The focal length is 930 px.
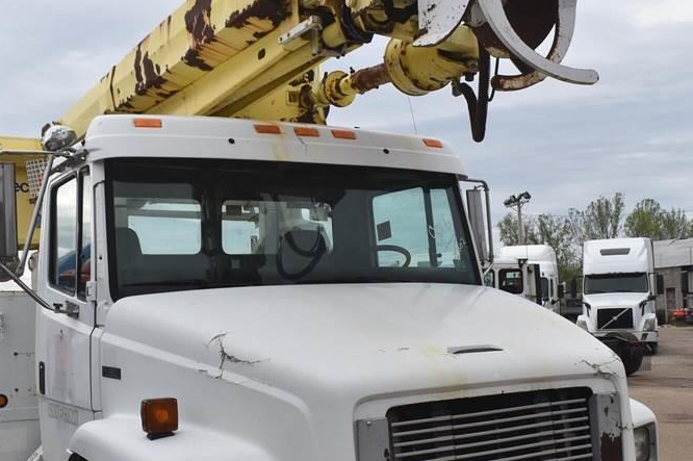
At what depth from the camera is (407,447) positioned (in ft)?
10.7

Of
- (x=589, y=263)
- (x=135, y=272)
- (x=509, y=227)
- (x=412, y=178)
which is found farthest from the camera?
(x=509, y=227)

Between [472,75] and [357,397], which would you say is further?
[472,75]

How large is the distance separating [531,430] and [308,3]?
2.60m

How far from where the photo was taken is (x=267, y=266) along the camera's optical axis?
4.46 m

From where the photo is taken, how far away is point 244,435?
3.37 meters

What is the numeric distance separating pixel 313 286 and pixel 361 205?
0.69m

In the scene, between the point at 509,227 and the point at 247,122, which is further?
the point at 509,227

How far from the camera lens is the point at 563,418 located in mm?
3596

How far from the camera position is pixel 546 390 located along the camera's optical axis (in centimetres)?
356

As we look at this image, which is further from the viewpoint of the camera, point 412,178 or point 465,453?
point 412,178

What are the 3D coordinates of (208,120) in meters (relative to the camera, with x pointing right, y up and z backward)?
(-0.69, 0.55, -4.69)

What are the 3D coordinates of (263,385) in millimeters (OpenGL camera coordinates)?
(-303, -569, -3375)

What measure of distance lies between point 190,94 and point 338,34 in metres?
1.59

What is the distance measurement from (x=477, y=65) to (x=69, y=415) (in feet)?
9.15

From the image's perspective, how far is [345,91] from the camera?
5667mm

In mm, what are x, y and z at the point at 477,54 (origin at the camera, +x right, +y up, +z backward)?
(683, 917, -4879)

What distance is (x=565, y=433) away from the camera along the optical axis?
359cm

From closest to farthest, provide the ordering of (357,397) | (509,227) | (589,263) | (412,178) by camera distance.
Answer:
(357,397), (412,178), (589,263), (509,227)

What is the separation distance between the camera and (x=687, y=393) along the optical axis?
51.9 feet

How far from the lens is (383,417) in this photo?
127 inches

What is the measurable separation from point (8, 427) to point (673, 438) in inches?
315

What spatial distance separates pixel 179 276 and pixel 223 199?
1.53 feet
